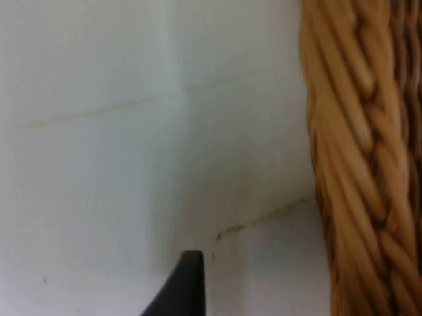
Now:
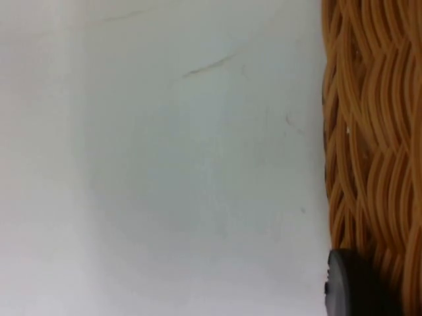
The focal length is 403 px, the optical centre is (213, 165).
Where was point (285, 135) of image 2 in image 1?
out of view
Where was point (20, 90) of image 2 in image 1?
out of view
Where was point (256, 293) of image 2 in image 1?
out of view
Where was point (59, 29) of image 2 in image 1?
out of view
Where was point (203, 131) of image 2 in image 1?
out of view
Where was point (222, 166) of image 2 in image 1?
out of view
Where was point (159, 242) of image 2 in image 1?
out of view
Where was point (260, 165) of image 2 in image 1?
out of view
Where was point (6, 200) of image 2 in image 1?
out of view
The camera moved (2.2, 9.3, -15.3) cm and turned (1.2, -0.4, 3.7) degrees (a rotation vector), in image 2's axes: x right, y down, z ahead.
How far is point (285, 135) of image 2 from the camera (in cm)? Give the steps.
Same point in image 1: out of view, so can't triangulate
Depth ~ 30.0 cm
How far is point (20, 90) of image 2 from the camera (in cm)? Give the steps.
Same point in image 1: out of view, so can't triangulate
Depth ~ 26.6 cm
